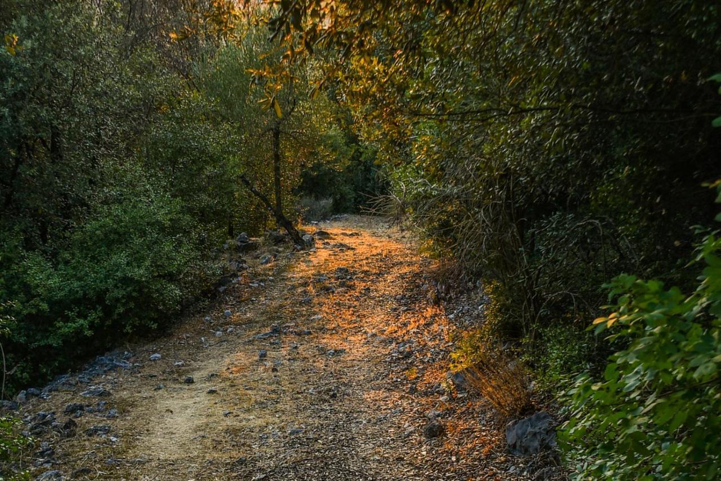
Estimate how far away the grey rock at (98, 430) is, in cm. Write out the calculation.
Opposite edges: (85, 431), (111, 429)
Actual span ~ 30.0 cm
Span in the image = sqrt((111 - 85)**2 + (431 - 429)**2) = 26 px
Focal length ~ 490 px
Depth = focal length * actual span / span in the image = 490 * 30.0 / 26 = 565.4 cm
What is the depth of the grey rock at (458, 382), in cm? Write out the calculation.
Opposite edges: (449, 371), (466, 390)
Actual span ~ 32.2 cm
Span in the image = sqrt((466 - 449)**2 + (390 - 371)**2) = 25 px
Depth = focal length * actual span / span in the image = 490 * 32.2 / 25 = 631.1 cm
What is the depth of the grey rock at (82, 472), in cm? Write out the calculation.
Opposite edges: (70, 476), (91, 469)
Actual span ~ 21.5 cm
Span in the image = sqrt((91 - 70)**2 + (476 - 469)**2) = 22 px
Depth = focal length * actual span / span in the image = 490 * 21.5 / 22 = 478.9 cm
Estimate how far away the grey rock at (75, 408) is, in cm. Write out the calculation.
Opposite edges: (63, 410), (85, 406)
Actual span ~ 28.0 cm
Span in the image = sqrt((85 - 63)**2 + (410 - 406)**2) = 22 px
Depth = focal length * actual span / span in the image = 490 * 28.0 / 22 = 623.6 cm
